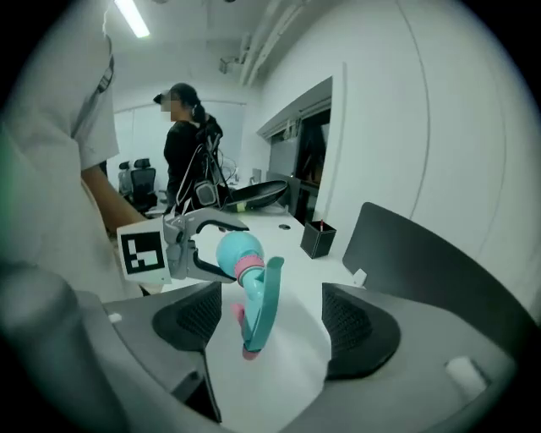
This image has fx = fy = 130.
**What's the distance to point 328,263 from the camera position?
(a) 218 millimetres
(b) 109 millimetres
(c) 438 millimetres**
c

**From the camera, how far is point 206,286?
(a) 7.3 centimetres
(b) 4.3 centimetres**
a

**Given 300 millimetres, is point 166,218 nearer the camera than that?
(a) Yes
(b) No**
a

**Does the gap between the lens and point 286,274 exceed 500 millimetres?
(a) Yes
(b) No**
b

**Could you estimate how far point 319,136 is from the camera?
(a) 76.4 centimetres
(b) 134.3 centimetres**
b

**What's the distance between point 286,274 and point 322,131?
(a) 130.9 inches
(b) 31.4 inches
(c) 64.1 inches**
c

